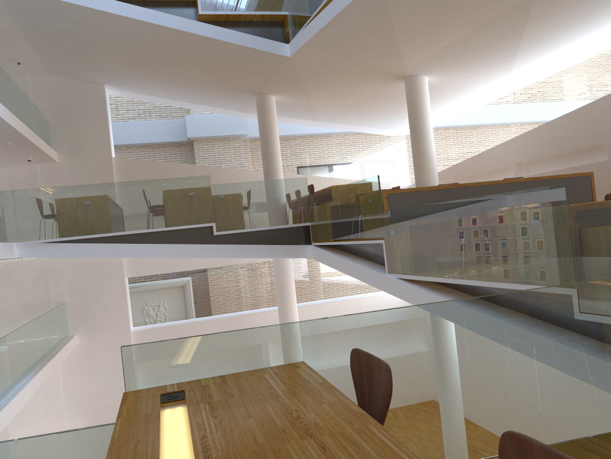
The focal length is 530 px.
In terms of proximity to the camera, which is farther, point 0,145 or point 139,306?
point 139,306

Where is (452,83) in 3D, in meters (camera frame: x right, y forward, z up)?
(2.85, 10.26, 2.83)

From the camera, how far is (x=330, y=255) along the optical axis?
8122 millimetres

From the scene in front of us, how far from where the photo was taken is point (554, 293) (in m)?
2.62

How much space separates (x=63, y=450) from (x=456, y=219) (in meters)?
3.95

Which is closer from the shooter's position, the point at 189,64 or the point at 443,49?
the point at 443,49

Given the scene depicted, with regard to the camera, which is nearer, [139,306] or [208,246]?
[208,246]

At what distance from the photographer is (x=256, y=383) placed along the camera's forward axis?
206 cm

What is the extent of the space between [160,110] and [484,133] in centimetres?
758

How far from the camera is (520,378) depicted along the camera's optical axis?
257cm

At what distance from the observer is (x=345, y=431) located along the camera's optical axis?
1.48 metres

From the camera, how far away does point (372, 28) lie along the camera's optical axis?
7.51 metres

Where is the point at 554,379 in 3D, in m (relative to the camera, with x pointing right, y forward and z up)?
(1.23, 2.61, -0.74)

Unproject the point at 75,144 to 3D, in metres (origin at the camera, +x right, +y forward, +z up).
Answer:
(-5.24, 12.06, 1.92)

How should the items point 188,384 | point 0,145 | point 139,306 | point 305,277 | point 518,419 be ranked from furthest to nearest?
point 305,277 → point 139,306 → point 0,145 → point 518,419 → point 188,384

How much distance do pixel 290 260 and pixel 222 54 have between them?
4513 mm

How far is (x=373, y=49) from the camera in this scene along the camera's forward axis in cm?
842

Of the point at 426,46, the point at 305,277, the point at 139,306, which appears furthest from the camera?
the point at 305,277

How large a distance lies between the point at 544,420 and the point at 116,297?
36.4ft

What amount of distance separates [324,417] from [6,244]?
7.10 metres

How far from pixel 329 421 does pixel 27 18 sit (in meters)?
9.68

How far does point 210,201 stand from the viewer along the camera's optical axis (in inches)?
335

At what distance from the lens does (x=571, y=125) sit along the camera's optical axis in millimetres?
8649
